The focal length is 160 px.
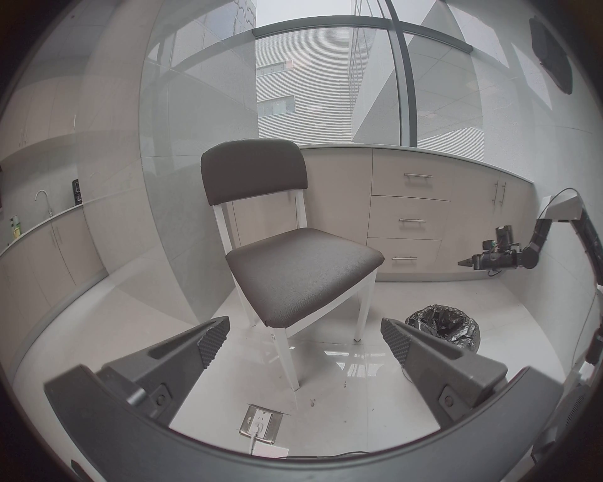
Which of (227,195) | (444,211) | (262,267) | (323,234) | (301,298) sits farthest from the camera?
(444,211)

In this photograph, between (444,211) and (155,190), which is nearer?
(155,190)

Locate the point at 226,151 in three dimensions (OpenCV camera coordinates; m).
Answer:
(-0.233, -0.278, 0.440)

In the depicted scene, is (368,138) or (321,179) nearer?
(321,179)

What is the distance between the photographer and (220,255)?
2.847 feet

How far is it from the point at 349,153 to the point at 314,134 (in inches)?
24.56

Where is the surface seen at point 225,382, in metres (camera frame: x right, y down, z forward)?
(-0.287, 0.537, 0.455)

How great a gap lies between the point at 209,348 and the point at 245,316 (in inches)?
33.12

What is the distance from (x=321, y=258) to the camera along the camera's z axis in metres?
0.433

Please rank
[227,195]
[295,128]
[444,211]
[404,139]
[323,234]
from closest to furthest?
[227,195] → [323,234] → [444,211] → [404,139] → [295,128]

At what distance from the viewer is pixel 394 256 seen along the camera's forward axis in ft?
2.773

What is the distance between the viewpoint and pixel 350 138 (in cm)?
108.4

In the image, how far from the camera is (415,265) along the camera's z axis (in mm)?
841

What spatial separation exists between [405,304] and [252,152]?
1037 mm

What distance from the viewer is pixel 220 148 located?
0.429 meters

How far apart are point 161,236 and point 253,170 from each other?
423 mm

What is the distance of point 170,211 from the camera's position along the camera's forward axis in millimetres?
524

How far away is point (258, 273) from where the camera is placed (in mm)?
384

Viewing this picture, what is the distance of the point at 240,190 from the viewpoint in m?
0.498

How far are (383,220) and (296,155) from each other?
0.527 m

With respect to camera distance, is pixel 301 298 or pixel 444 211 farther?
pixel 444 211

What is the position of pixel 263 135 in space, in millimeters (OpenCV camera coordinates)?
(-315, -884, 1206)

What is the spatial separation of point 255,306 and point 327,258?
8.66 inches
